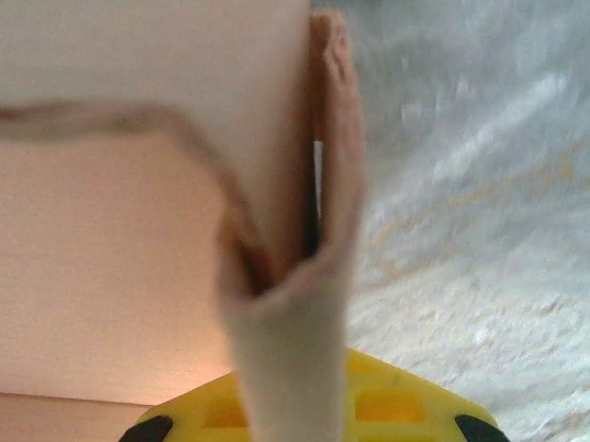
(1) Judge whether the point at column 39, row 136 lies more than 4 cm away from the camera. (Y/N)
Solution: Y
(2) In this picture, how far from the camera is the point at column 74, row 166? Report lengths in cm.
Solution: 7 cm
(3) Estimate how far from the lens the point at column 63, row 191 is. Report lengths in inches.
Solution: 3 in
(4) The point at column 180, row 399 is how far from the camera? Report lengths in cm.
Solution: 7 cm
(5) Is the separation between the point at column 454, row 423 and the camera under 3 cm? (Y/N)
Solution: N
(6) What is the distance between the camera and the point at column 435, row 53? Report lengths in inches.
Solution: 3 in
